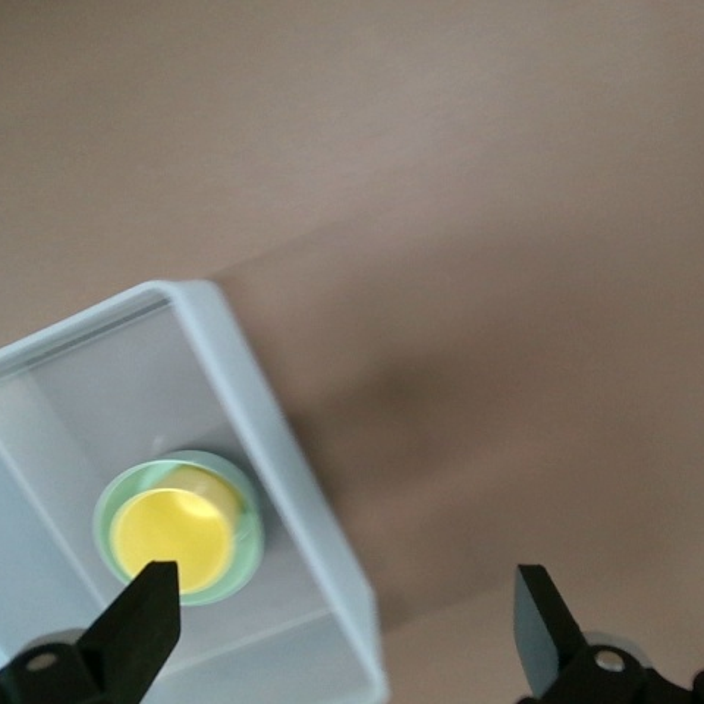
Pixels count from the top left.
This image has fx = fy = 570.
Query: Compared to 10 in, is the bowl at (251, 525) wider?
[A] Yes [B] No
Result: [B]
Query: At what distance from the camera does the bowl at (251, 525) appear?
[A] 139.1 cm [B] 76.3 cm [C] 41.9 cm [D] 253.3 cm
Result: [C]
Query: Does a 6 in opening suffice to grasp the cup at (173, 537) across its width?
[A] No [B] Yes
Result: [B]
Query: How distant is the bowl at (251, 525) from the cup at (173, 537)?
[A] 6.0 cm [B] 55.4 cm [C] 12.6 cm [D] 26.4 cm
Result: [A]
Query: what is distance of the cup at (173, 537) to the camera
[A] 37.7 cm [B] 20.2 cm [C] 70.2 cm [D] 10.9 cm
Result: [A]
